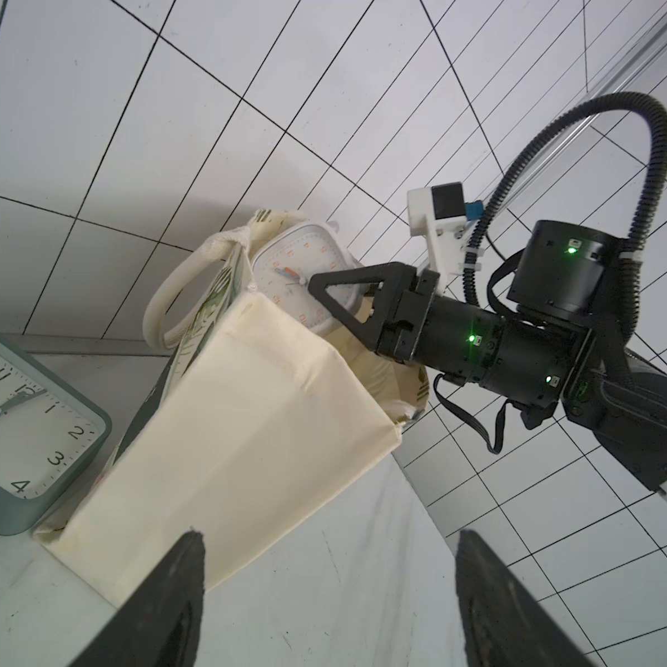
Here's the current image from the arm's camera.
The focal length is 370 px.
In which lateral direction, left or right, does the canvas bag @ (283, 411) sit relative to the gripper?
Left

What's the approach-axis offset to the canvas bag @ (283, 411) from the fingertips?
Approximately 0.118 metres

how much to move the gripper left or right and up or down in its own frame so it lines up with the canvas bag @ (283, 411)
Left: 0.023 metres, down: 0.051 metres

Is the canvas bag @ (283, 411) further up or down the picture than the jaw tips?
Up

